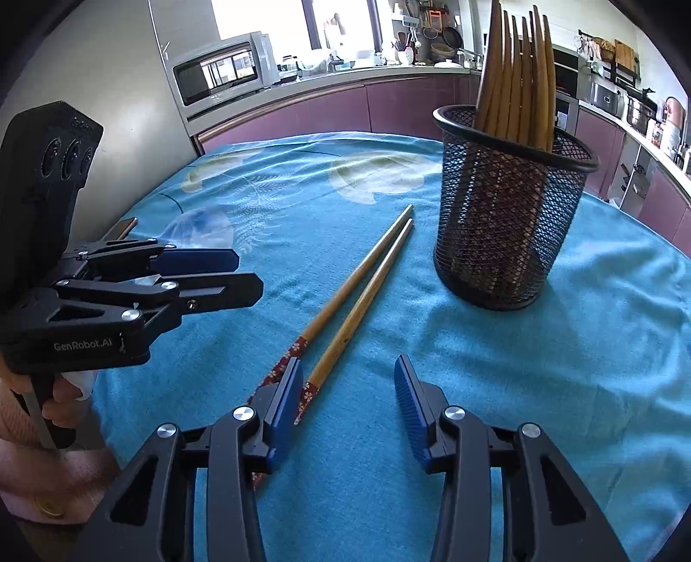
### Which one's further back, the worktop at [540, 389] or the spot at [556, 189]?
The worktop at [540, 389].

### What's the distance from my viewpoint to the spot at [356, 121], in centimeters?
92.9 centimeters.

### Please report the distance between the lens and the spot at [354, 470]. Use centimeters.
10.2 centimeters.

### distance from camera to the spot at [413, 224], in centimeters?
20.0 centimeters.

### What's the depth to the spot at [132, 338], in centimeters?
7.0 centimeters.

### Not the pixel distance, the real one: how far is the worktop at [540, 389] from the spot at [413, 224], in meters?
0.151 meters.

